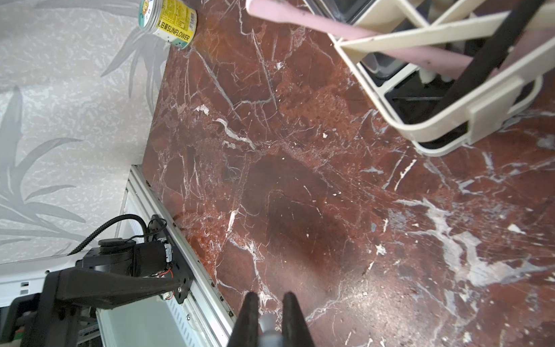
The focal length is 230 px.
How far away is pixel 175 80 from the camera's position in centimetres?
51.1

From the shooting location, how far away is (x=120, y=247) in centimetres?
40.2

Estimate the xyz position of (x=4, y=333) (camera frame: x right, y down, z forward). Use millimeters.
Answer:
(-182, 99, 143)

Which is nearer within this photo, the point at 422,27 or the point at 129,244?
the point at 422,27

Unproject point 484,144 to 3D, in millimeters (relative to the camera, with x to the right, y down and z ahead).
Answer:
(162, -21, 185)

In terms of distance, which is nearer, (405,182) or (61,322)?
(61,322)

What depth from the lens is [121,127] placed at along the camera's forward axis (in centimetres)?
59.9

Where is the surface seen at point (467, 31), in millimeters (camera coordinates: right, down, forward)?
(86, -61, 107)

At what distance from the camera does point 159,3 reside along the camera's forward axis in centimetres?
40.4

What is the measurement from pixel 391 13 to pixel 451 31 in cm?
3.5

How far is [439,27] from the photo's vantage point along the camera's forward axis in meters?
0.111

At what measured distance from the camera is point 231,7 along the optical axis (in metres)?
0.394

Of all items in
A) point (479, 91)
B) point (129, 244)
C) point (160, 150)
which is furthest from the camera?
point (160, 150)

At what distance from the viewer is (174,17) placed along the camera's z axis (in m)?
0.429

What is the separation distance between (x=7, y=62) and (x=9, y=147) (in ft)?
0.550

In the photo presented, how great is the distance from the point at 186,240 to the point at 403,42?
1.510ft

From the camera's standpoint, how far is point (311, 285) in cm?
27.4

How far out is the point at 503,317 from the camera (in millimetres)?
175

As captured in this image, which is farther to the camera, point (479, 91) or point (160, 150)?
point (160, 150)

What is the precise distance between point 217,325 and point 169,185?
0.942ft

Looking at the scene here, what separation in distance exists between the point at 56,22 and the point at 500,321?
77.1 cm

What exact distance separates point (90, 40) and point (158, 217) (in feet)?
1.304

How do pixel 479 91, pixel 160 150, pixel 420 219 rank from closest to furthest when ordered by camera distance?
pixel 479 91
pixel 420 219
pixel 160 150
